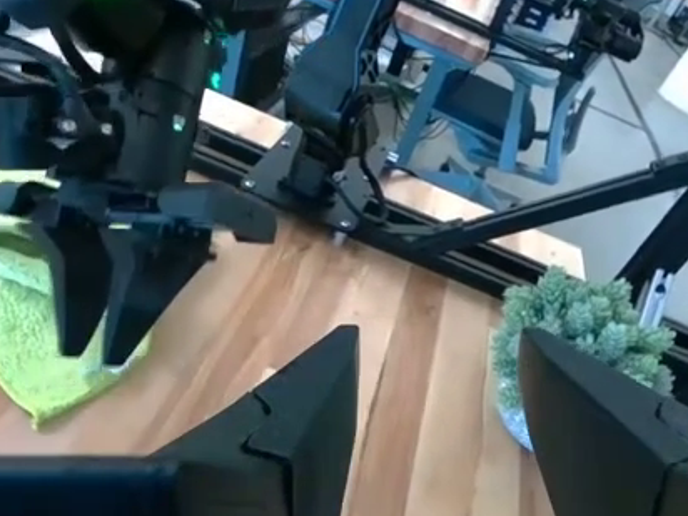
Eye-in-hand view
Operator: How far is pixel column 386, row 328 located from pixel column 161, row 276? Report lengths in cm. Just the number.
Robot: 25
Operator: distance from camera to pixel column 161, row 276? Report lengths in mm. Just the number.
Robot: 289
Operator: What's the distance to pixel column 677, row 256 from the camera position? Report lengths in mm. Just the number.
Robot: 492
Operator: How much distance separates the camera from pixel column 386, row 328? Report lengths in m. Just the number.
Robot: 0.49
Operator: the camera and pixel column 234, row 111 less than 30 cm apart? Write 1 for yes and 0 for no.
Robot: 0
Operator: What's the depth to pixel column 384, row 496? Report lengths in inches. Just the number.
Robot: 15
